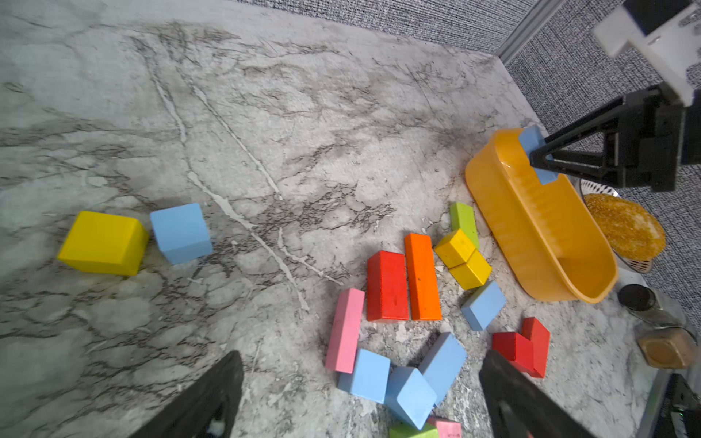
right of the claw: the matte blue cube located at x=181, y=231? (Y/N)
N
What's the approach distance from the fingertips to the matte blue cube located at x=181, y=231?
Around 8.5 centimeters forward.
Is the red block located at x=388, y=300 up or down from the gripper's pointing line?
It's down.
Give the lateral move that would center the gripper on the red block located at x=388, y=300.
2.6 centimeters to the right, approximately.
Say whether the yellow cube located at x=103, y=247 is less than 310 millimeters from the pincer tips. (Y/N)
Y
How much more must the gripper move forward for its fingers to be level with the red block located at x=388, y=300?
10.1 centimeters forward.
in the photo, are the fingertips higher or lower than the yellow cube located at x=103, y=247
The fingertips are lower in the photo.
